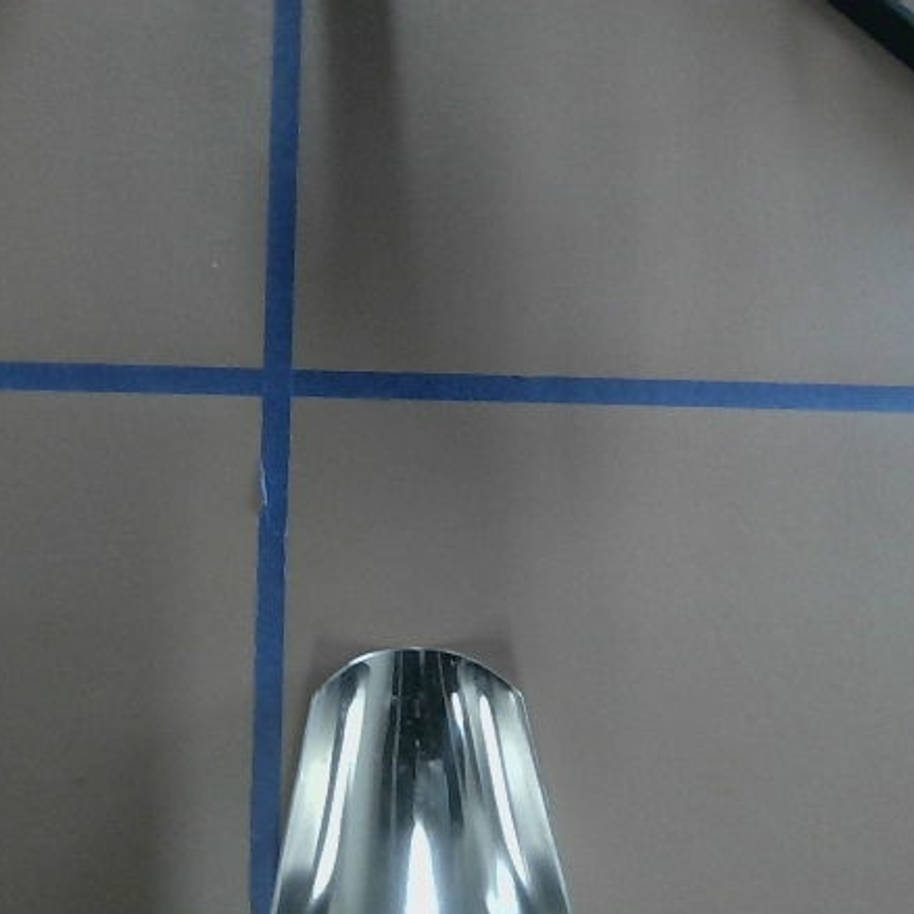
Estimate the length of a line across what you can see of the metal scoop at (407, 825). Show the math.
Physical size ≈ 8.9 cm
Opposite edges: (289, 825), (549, 825)
Size in the image = 549 - 289 = 260 px
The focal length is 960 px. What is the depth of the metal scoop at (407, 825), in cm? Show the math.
Distance = focal length * physical size / size in the image = 960 * 8.9 / 260 = 32.9 cm
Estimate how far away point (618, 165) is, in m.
0.37
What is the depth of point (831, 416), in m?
0.37
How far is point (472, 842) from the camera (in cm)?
32.3
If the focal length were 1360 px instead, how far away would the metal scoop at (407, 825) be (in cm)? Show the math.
Distance = focal length * physical size / size in the image = 1360 * 8.9 / 260 = 46.6 cm
